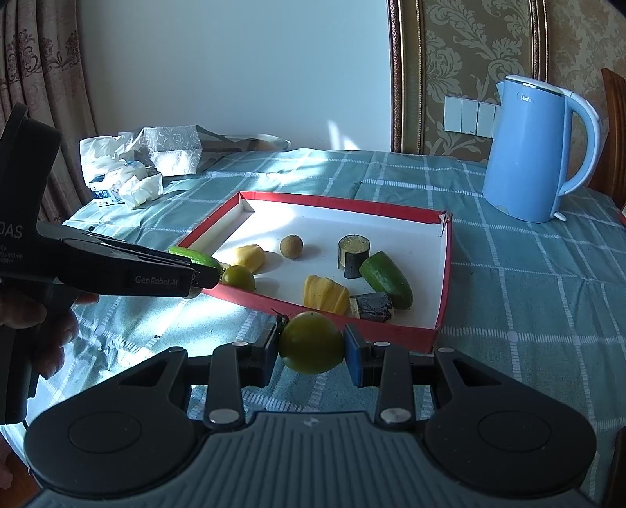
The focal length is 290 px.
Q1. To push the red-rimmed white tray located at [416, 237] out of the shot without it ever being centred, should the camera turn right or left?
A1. left

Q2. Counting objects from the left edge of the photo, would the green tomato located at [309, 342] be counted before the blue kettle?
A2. yes

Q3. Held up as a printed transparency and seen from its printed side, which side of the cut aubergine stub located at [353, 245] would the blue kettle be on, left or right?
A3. right

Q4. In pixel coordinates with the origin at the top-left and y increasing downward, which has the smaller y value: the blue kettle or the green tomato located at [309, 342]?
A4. the blue kettle

